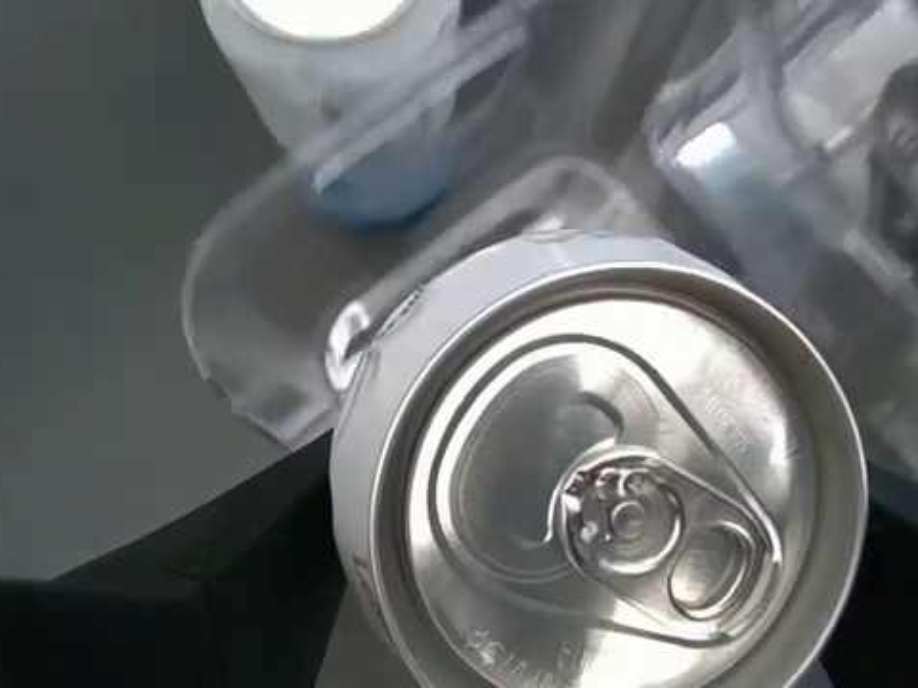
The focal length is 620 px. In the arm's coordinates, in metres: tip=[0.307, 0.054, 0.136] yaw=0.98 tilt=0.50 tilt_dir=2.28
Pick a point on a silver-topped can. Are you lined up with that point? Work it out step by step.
Silver-topped can: at (597, 465)
Where the gripper would land: (553, 458)
Offset right in the picture ≈ -0.004 m
Offset up in the picture ≈ 0.001 m
Picture right, in the arm's axes = (cos(yaw), sin(yaw)) = (cos(0.98), sin(0.98)) = (0.557, 0.830)
Picture up, in the arm's axes = (-sin(yaw), cos(yaw)) = (-0.830, 0.557)
Move = offset right × picture right + offset up × picture up = -0.004 × (0.557, 0.830) + 0.001 × (-0.830, 0.557) = (-0.003, -0.003) m
New position = tip + move = (0.307, 0.054) + (-0.003, -0.003) = (0.304, 0.051) m
Distance to move = √((-0.003)² + (-0.003)²) = 0.004 m
Lined up (within 0.02 m)? 0.004 < 0.02, so yes
